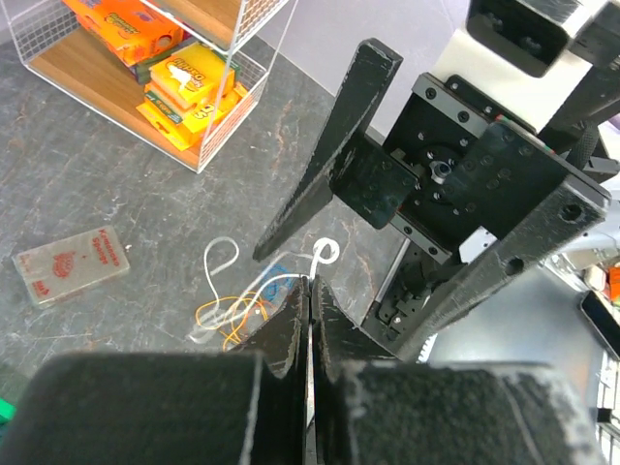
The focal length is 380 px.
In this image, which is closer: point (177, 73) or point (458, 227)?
point (458, 227)
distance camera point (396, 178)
21.6 centimeters
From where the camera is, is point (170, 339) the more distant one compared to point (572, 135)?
yep
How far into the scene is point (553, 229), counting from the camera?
16.3 centimeters
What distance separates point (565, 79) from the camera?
16.5 centimeters
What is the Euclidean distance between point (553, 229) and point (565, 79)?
6.6 centimeters
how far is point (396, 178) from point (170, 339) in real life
41.1 centimeters
